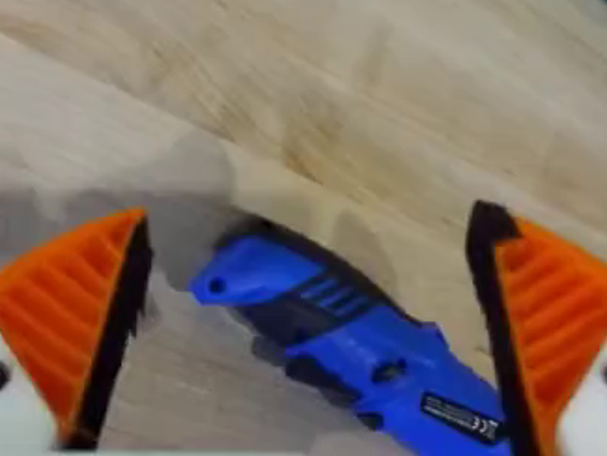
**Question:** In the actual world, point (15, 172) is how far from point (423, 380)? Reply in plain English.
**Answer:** 19cm

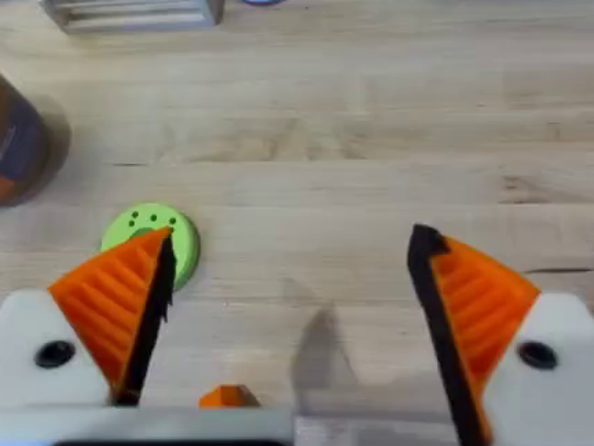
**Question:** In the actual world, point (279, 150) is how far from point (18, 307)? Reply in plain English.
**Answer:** 37cm

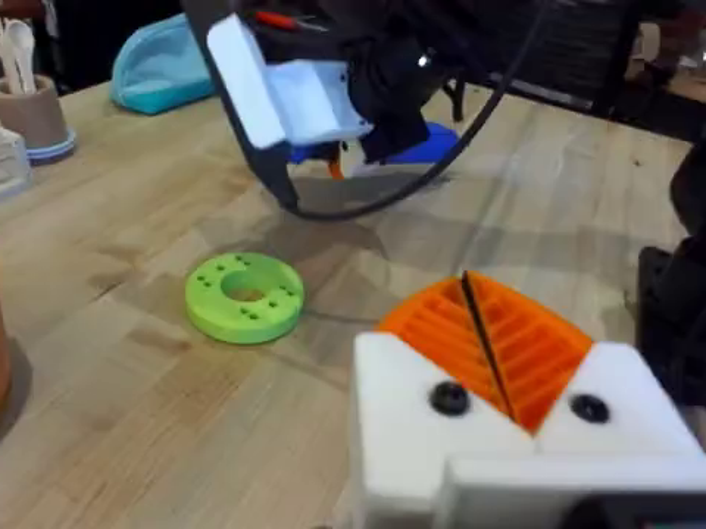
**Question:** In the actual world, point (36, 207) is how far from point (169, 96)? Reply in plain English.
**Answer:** 26cm

